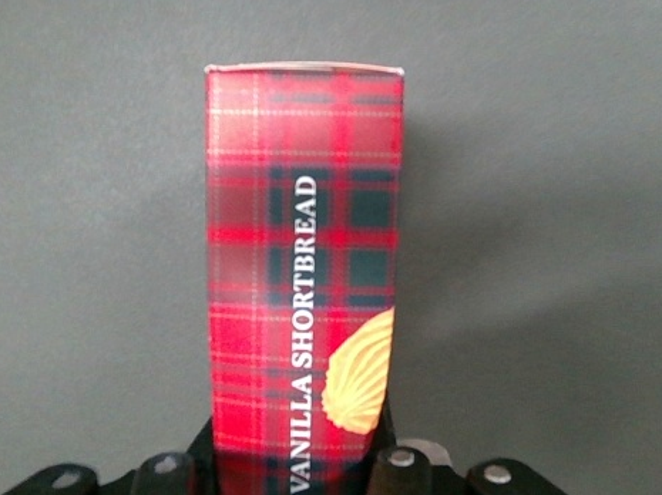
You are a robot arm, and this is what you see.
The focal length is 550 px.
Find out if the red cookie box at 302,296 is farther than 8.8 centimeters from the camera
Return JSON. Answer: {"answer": true}
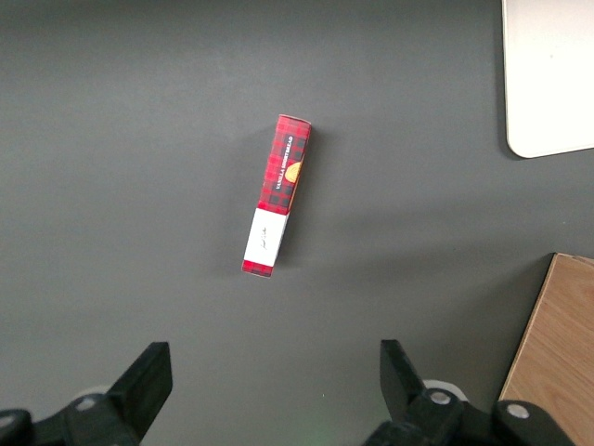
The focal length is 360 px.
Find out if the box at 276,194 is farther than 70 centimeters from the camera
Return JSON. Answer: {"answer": false}
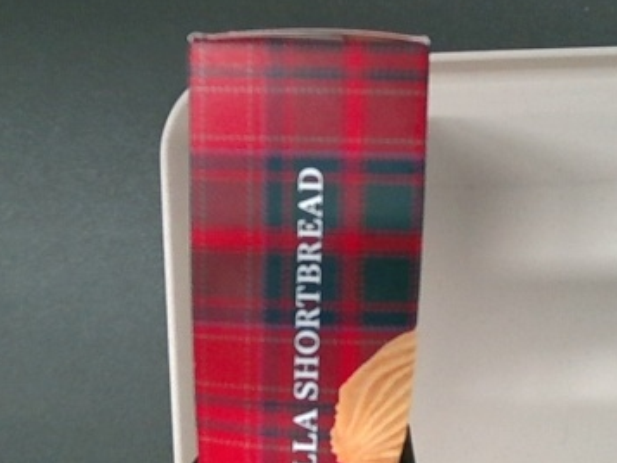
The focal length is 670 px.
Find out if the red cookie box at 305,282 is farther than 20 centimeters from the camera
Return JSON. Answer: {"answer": false}
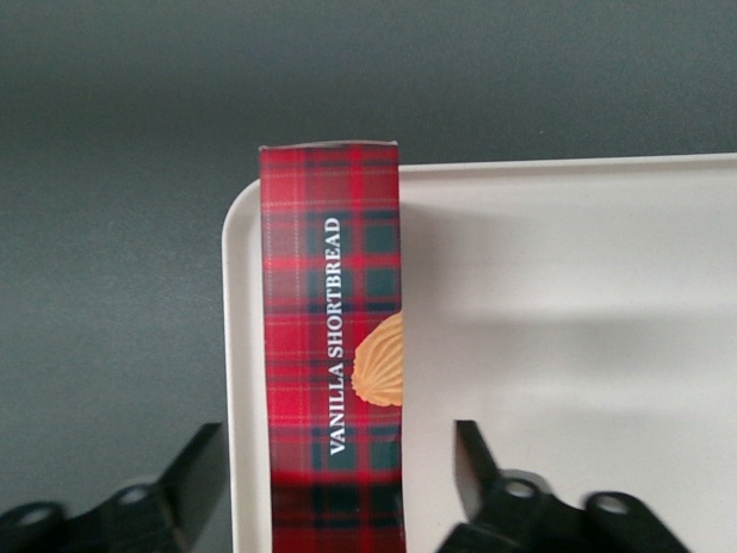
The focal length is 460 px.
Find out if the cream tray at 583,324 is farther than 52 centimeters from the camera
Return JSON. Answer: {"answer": false}
